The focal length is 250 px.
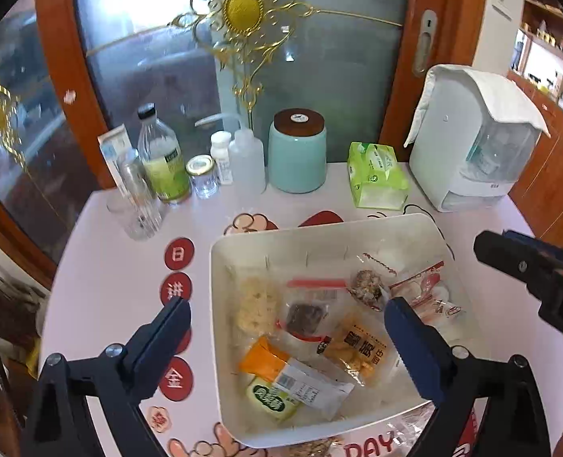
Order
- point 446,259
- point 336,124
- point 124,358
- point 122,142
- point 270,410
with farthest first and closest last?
point 336,124 → point 122,142 → point 446,259 → point 270,410 → point 124,358

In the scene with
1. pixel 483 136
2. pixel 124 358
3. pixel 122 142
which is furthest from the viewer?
pixel 122 142

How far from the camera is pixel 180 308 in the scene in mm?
98

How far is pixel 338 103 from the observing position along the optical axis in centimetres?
46.1

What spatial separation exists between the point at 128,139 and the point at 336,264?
467 mm

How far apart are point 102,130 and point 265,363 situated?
0.519 m

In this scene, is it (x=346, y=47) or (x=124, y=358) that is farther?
(x=346, y=47)

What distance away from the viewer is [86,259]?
376 millimetres

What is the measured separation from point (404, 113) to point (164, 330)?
22.53 inches

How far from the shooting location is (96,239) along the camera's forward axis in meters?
0.406

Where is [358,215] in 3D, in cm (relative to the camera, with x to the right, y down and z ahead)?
(14.1, -2.3, 44.0)

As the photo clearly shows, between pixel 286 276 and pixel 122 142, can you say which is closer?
pixel 286 276

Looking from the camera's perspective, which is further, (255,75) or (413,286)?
(255,75)

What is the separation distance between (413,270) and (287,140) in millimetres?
292

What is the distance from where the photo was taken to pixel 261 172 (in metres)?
0.440

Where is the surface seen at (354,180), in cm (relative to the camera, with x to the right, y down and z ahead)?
(13.6, -9.0, 44.2)

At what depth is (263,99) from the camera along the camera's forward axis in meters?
0.433

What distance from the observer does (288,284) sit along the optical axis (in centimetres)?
35.1

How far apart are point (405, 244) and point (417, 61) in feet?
1.239

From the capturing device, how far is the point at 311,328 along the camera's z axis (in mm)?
287

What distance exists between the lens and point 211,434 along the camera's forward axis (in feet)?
0.729

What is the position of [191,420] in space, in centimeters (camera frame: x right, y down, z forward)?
(-11.8, 24.8, 23.1)

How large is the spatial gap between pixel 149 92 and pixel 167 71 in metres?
0.054
